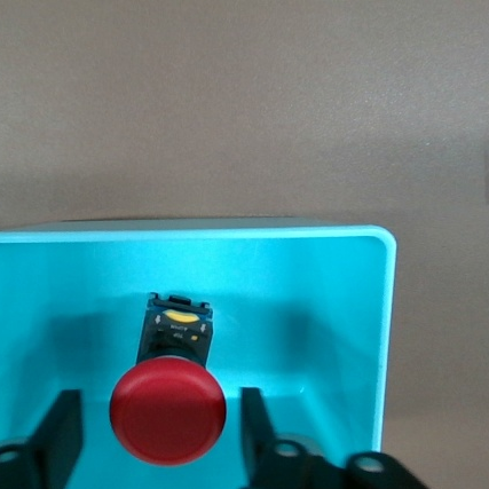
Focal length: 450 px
- Is the red button @ <168, 404> narrow enough to fit between fingers with a 6 centimeters opening?
= Yes.
- If you start at the yellow button @ <181, 317> and move toward the red button @ <168, 404> in the picture, do you go down or up?
= down
- To place the red button @ <168, 404> at the horizontal centre of the image, should we move it left or right?
= right
